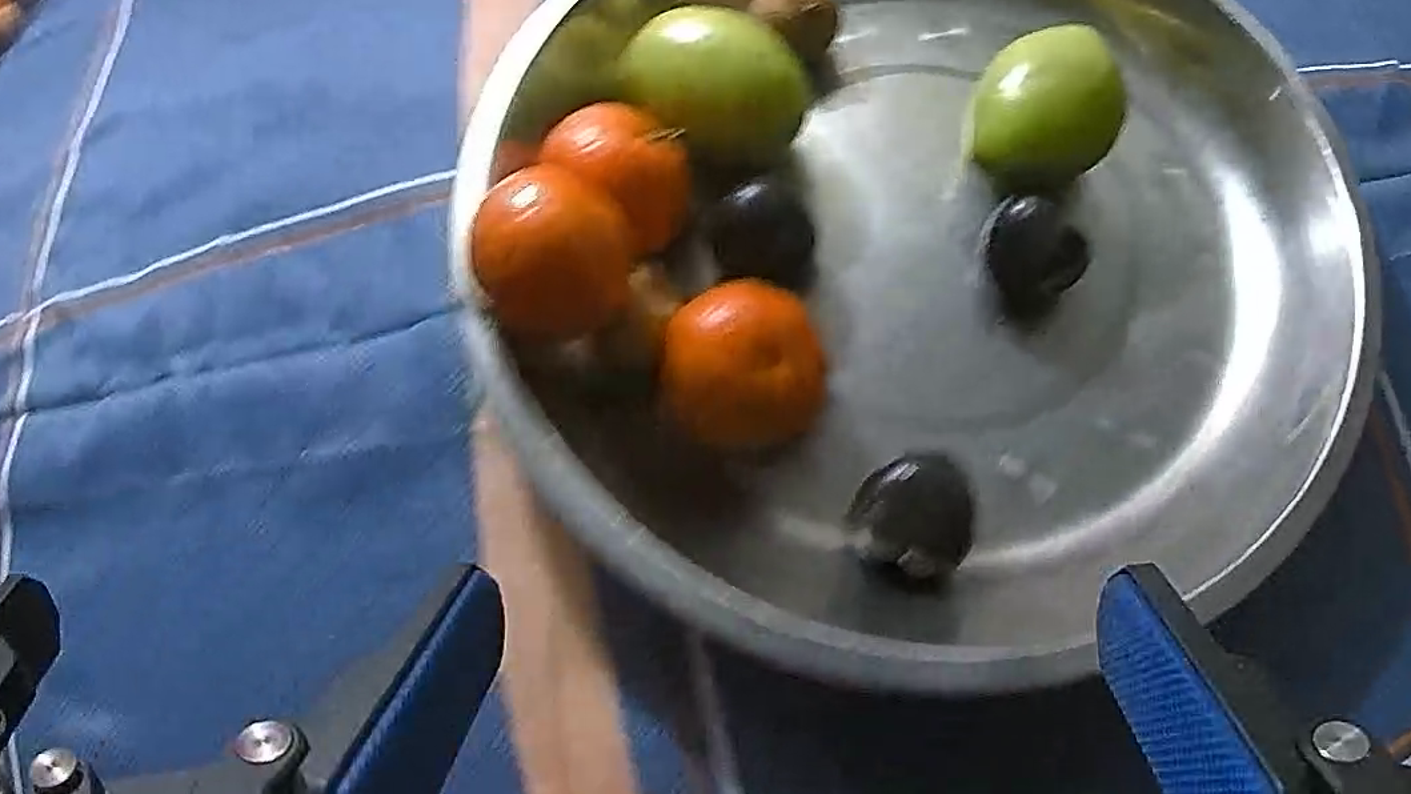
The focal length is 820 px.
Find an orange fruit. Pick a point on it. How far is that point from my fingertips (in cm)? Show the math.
Where the fingertips would meet: pixel (801, 575), depth ≈ 12.9 cm
Orange fruit: pixel (742, 381), depth ≈ 16.7 cm
Ahead = object depth − fingertip depth = 16.7 − 12.9 = 3.8 cm
Right of the fingertips ≈ -1.2 cm
Down from the fingertips ≈ -3.0 cm
Straight-line distance = √(ahead² + right² + down²) = √(3.8² + (-1.2)² + (-3.0)²) = 5.0 cm
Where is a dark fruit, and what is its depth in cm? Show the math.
Position in the image: (913, 514)
Edge pixels: (889, 572), (942, 456)
Span in the image = √((942 − 889)² + (572 − 456)²) = 128 px
Actual span ≈ 2.7 cm
Distance = focal length × actual span ÷ span in the image = 820 × 2.7 ÷ 128 = 17.3 cm
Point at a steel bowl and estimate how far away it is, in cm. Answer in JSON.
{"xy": [1179, 418], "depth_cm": 19.1}
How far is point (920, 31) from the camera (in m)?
0.24
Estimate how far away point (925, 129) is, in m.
0.23
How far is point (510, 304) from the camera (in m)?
0.16
